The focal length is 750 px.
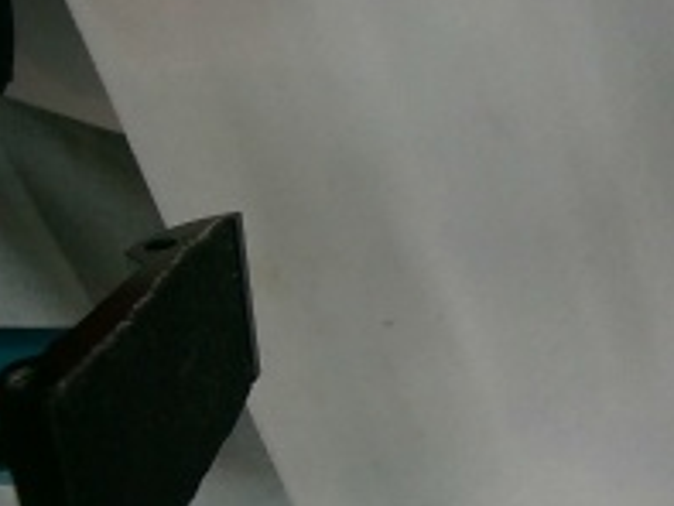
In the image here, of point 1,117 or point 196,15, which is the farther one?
point 1,117

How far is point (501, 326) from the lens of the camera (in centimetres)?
13.0

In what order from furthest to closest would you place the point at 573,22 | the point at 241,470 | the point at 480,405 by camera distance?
the point at 241,470 → the point at 480,405 → the point at 573,22

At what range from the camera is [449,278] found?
5.08 inches

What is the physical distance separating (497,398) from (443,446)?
0.014m

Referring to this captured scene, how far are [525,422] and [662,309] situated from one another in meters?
0.033

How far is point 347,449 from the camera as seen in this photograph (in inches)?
5.62

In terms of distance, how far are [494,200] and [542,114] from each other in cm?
1.7

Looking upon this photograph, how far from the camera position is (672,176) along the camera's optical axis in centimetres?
11.6

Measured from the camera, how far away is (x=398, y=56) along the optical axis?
0.119m

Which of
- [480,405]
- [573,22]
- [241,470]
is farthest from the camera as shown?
[241,470]

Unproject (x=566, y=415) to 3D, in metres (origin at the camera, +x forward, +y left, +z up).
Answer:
(0.133, -0.042, -0.030)

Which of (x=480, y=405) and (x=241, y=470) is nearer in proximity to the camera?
(x=480, y=405)

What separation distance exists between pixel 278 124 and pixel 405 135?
21 mm

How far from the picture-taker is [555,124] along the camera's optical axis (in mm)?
118

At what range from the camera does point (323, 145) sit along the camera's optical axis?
12.6 cm

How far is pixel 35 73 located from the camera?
1.166 feet

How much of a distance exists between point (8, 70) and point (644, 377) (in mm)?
311

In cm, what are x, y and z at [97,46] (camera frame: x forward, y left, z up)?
(12.9, 3.8, 3.4)

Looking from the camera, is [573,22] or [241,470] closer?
[573,22]

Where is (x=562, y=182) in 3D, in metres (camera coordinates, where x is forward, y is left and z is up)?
(0.120, -0.038, 0.012)

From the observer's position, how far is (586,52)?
113 mm

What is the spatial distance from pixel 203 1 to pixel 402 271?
5.4 cm
